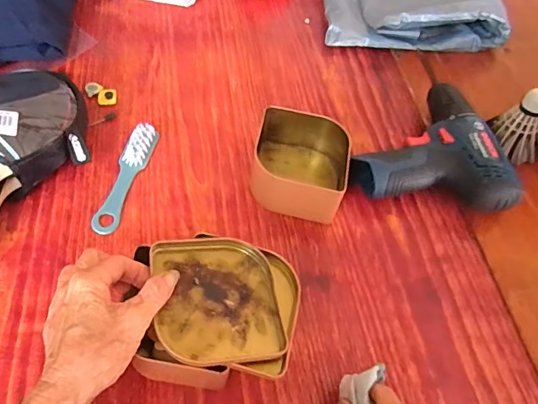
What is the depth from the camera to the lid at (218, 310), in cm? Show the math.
Edges: (150, 327), (285, 327)
Physical size across the line of sight ≈ 10.9 cm
Apparent size = 285 - 150 = 135 px
Focal length ≈ 470 px
Distance = focal length * physical size / apparent size = 470 * 10.9 / 135 = 37.9 cm
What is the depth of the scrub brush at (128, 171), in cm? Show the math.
Edges: (150, 124), (100, 235)
Physical size across the line of sight ≈ 13.9 cm
Apparent size = sqrt((150 - 100)^2 + (235 - 124)^2) = 122 px
Distance = focal length * physical size / apparent size = 470 * 13.9 / 122 = 53.5 cm
